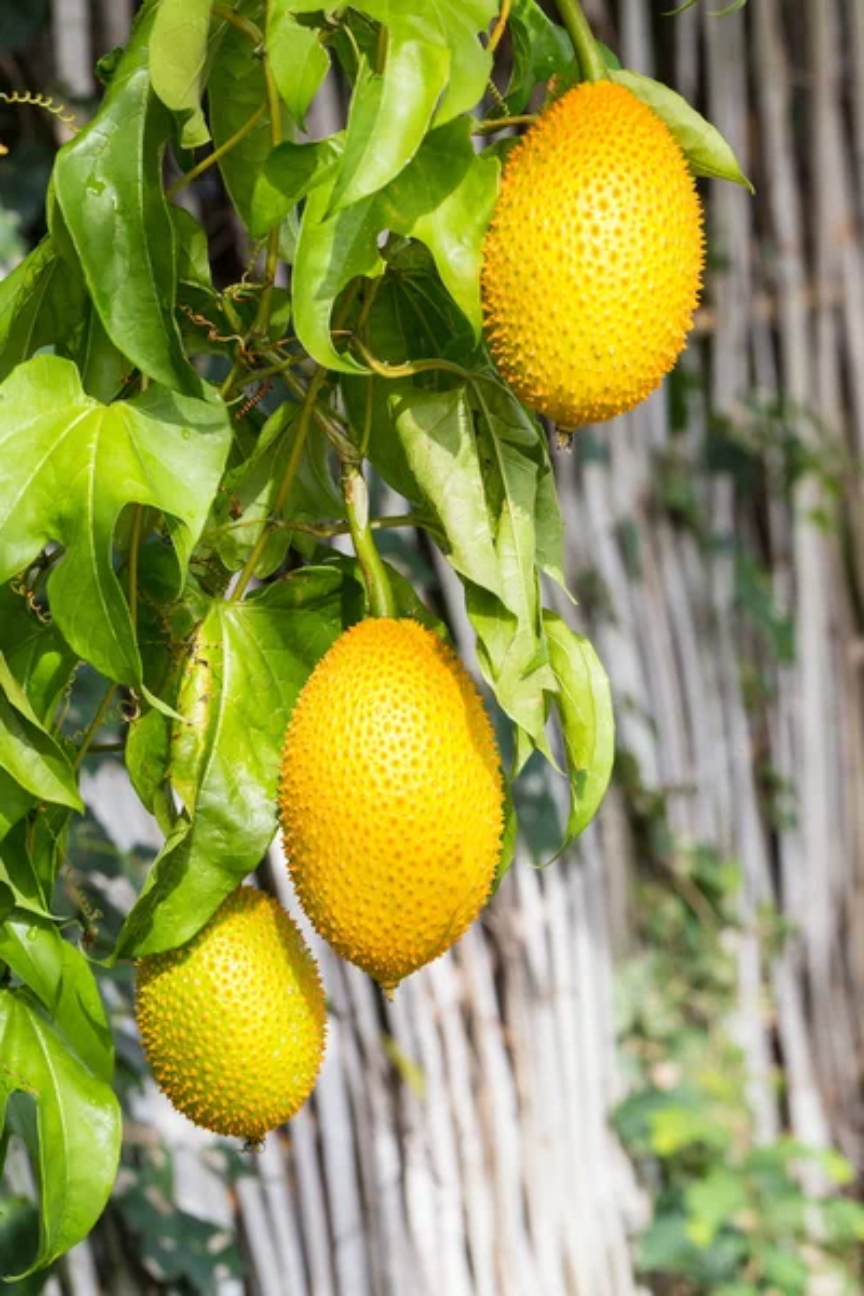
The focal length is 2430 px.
What gripper opening do I need for the large yellow fruit at pixel (389,800)?
[1] 3.9 cm
[2] 7.6 cm
2
Could you tell me how long the large yellow fruit at pixel (389,800) is in the real world?
[1] 20.3 cm
[2] 12.7 cm
[3] 32.6 cm
[4] 7.9 cm
2
How wide is the stem at pixel (284,482), for grasping purposes, in cm?
0.4 cm
Between the sunlit leaf at pixel (234,748) and the stem at pixel (284,482), which object is physically bigger?
[1] the stem
[2] the sunlit leaf
2
